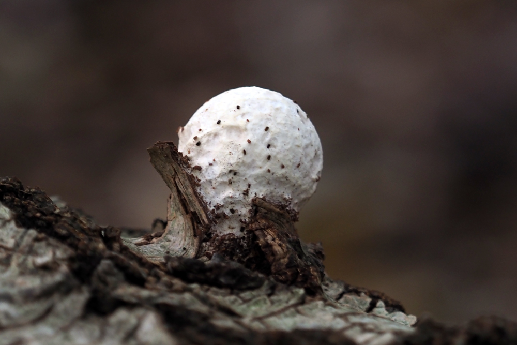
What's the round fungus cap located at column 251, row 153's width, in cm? The width across the round fungus cap located at column 251, row 153 works out to 2.9 cm.
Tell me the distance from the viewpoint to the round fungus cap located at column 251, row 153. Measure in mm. Looking through the camera, the round fungus cap located at column 251, row 153 is about 148 mm away.
